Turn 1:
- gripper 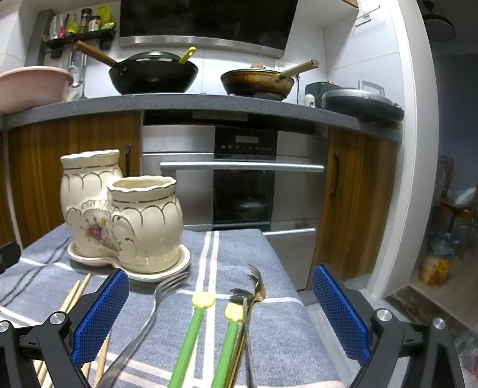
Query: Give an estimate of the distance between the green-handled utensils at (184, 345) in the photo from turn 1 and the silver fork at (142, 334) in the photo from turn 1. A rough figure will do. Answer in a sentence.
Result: I'd say 43 mm.
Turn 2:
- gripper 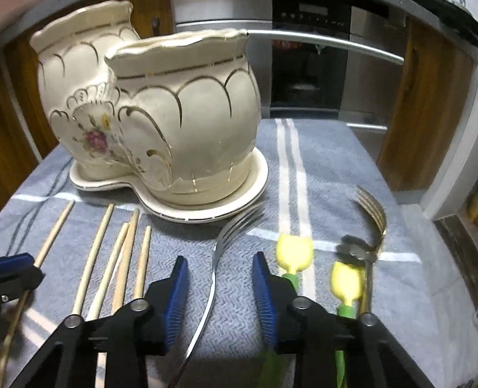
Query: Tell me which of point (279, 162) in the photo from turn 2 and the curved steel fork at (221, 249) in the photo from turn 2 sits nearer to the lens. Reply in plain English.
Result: The curved steel fork at (221, 249) in the photo from turn 2, it seems.
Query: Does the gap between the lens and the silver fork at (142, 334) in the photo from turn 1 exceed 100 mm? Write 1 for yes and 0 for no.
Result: 1
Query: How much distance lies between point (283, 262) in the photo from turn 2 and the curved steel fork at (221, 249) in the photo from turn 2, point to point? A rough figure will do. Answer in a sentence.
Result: My estimate is 40 mm.
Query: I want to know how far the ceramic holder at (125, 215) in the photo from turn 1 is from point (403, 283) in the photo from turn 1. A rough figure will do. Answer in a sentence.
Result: My estimate is 1363 mm.
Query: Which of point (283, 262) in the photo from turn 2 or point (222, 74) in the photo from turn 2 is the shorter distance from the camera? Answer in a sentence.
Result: Pretty sure it's point (222, 74) in the photo from turn 2.
